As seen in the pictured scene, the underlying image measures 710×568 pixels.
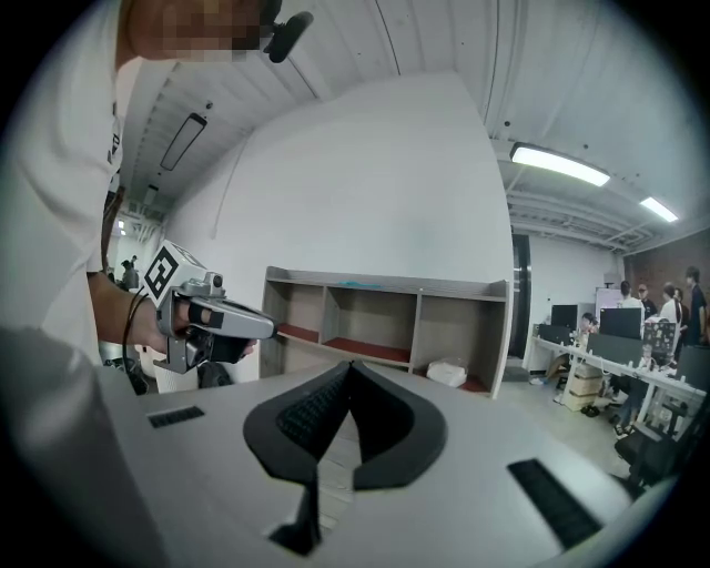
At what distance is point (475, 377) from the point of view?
0.458m

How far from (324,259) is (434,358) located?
60.3 cm

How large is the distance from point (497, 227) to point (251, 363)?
4.600 feet

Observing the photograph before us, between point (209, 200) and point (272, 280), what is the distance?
1.661 metres

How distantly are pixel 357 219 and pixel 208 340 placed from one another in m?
0.664

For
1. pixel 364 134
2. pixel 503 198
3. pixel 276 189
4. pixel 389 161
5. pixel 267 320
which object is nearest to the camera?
pixel 267 320

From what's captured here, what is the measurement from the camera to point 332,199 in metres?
0.761

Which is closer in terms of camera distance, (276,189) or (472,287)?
(472,287)

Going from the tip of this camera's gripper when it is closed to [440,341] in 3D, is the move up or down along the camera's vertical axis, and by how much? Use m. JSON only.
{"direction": "down", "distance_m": 0.159}

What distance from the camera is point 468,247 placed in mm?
540

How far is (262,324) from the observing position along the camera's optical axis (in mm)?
184

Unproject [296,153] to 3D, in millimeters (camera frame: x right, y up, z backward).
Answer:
(-397, 849, -914)

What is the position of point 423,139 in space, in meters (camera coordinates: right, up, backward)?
(0.322, 0.691, -0.634)

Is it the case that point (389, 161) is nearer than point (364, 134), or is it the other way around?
point (389, 161)

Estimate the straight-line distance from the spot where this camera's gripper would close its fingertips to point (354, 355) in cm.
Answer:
44.3

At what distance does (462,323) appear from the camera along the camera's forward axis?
52.5 centimetres

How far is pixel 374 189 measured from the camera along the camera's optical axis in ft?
2.268

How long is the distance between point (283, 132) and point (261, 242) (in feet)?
3.251

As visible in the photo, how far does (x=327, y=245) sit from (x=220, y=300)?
57.2cm

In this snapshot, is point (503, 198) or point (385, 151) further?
point (385, 151)

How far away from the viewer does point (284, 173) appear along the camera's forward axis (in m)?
0.921

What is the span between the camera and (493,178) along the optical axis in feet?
1.691

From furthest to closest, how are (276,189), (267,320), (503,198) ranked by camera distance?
(276,189) > (503,198) > (267,320)

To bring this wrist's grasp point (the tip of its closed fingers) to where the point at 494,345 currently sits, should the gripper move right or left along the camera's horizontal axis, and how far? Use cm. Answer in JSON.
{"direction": "right", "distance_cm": 42.3}

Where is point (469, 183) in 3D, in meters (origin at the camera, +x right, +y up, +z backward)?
(0.462, 0.402, -0.550)

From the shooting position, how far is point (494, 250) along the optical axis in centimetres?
50.5

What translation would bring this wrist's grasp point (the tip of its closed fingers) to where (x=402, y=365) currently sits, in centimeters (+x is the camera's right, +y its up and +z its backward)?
(14.1, -19.5, -35.0)
